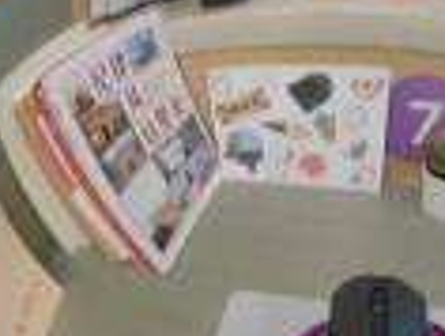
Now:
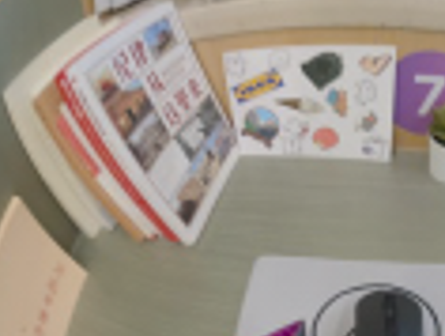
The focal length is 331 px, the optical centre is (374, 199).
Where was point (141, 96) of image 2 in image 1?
[118, 111]
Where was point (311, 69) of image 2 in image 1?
[299, 91]
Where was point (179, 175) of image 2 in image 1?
[155, 198]
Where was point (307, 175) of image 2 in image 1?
[291, 204]
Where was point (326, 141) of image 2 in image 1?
[312, 168]
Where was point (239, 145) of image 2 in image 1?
[221, 168]
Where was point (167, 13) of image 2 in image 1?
[152, 24]
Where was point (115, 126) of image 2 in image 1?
[87, 143]
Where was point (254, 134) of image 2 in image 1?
[238, 157]
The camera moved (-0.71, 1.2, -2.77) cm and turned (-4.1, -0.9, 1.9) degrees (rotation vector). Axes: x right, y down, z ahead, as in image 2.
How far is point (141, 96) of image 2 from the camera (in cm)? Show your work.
Same point in image 1: (118, 111)
Lens distortion: too large to triangulate
Estimated depth ≈ 25.4 cm
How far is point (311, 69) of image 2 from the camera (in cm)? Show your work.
Same point in image 1: (299, 91)
Lens distortion: too large to triangulate
Estimated depth ≈ 35.4 cm
